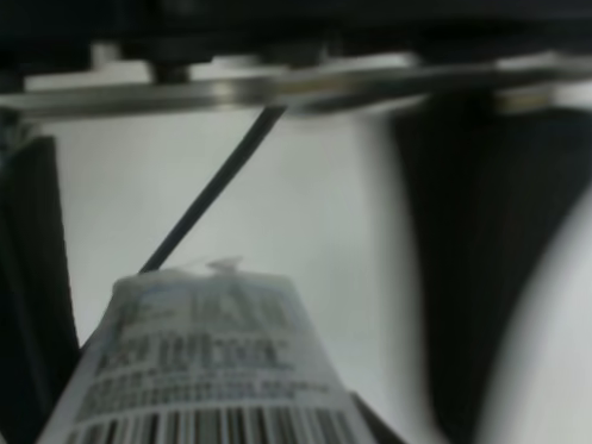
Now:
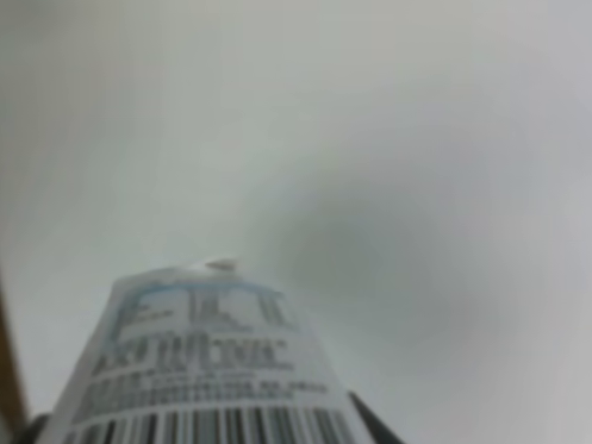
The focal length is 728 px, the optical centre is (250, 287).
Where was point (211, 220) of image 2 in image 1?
[265, 236]
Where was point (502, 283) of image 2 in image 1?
[558, 345]
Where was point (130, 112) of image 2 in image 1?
[199, 118]
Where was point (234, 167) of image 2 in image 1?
[295, 187]
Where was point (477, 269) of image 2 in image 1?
[533, 327]
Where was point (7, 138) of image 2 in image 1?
[73, 126]
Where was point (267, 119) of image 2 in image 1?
[335, 145]
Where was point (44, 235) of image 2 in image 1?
[95, 226]
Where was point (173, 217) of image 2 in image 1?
[227, 227]
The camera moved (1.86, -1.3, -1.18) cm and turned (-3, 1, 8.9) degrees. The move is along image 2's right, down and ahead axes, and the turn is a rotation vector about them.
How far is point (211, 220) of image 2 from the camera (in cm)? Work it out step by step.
Same point in image 1: (265, 236)
Lens distortion: small
Corrected for the turn = (265, 236) rotated by (3, -1, -8.9) degrees = (241, 197)
Shift in x = 241 − 211 = 30 px
Pixels from centre = 241 − 250 = -9 px
Depth = (focal length × move right − pixels from centre × move ahead) ÷ shift = (728 × 1.86 − (-9) × (-1.18)) ÷ 30 = (1354.08 − 10.62) ÷ 30 = 1343.46 ÷ 30 = 44.8 cm
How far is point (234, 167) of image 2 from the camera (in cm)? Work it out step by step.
Same point in image 1: (295, 187)
Lens distortion: small
Corrected for the turn = (295, 187) rotated by (3, -1, -8.9) degrees = (264, 143)
Shift in x = 264 − 234 = 30 px
Pixels from centre = 264 − 250 = 14 px
Depth = (focal length × move right − pixels from centre × move ahead) ÷ shift = (728 × 1.86 − 14 × (-1.18)) ÷ 30 = (1354.08 − (-16.52)) ÷ 30 = 1370.6 ÷ 30 = 45.7 cm
